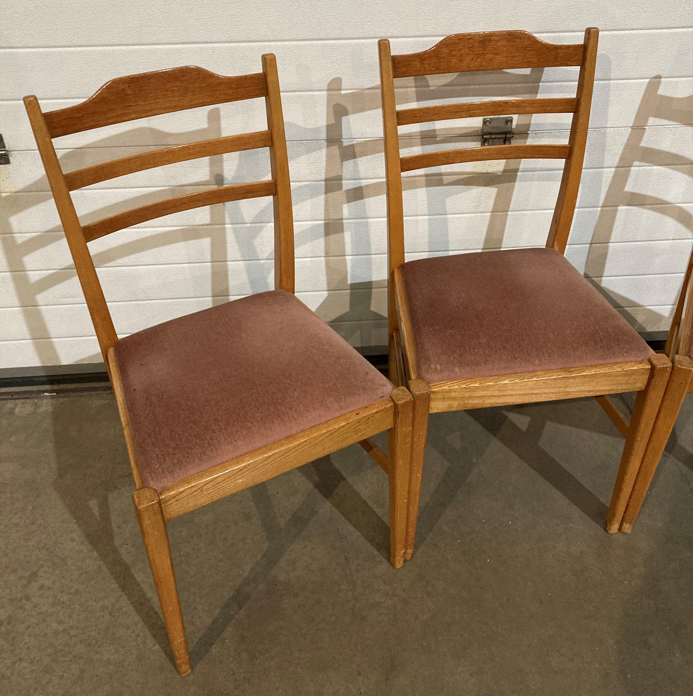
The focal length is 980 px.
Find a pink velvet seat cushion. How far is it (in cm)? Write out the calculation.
Pixel: (236, 382)
Endpoints: (127, 409), (357, 353)
Span in pixels = √((357 - 127)² + (409 - 353)²) = 237 px
True span ≈ 37.7 cm
Distance from the camera = focal length · true span / span in pixels = 980 · 37.7 / 237 = 155.9 cm
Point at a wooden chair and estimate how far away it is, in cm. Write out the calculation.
Pixel: (229, 350)
Endpoints: (141, 74), (187, 672)
Span in pixels = √((187 - 141)² + (672 - 74)²) = 600 px
True span ≈ 95.8 cm
Distance from the camera = focal length · true span / span in pixels = 980 · 95.8 / 600 = 156.5 cm
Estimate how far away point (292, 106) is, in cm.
185.4
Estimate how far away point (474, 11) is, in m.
1.769
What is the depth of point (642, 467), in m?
1.762
